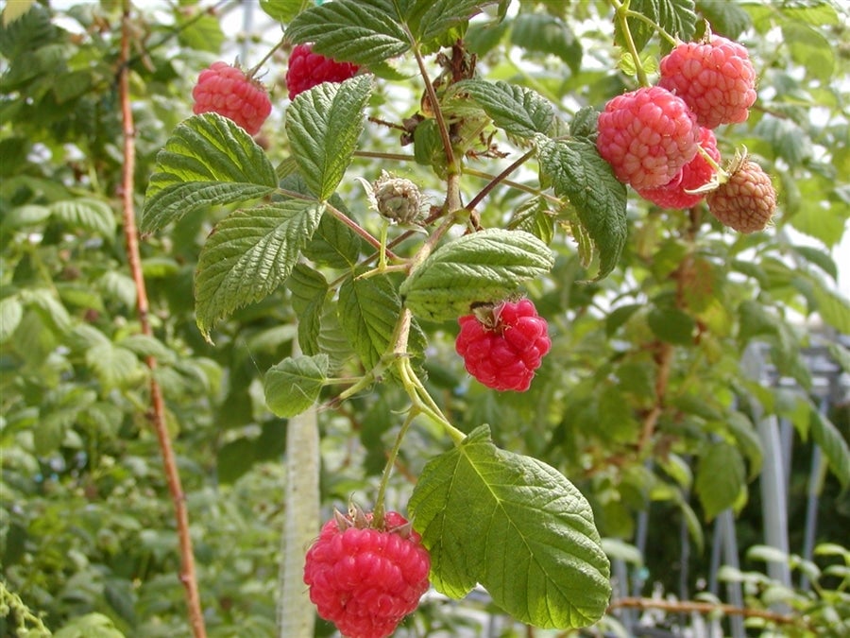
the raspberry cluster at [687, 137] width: 3.9 centimetres
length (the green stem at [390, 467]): 2.6 centimetres
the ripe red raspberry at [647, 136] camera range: 28.5 centimetres
